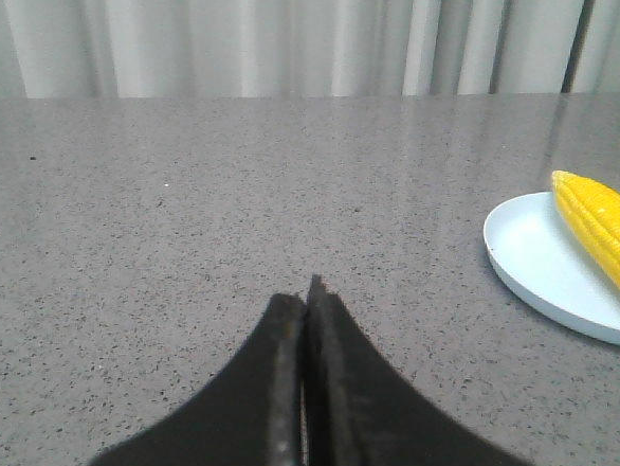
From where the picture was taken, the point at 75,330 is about 334 mm away.
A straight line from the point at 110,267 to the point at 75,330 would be 68 mm long.
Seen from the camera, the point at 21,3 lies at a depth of 657 mm.
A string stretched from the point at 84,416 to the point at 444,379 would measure 199 mm.
